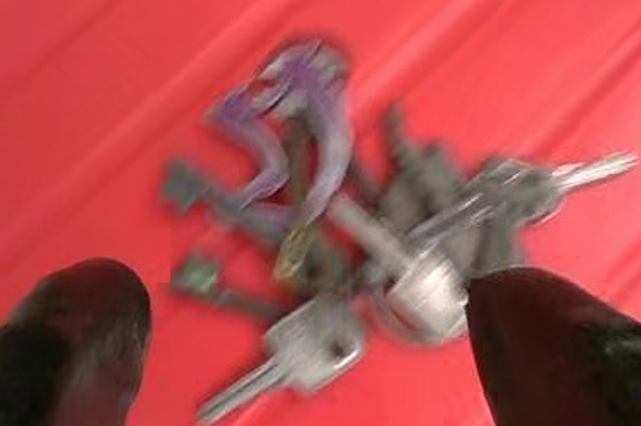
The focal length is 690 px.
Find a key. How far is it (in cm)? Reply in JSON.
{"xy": [319, 339], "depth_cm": 20.1}
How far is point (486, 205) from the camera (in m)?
0.205
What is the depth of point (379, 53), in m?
0.228
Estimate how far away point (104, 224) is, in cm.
22.3
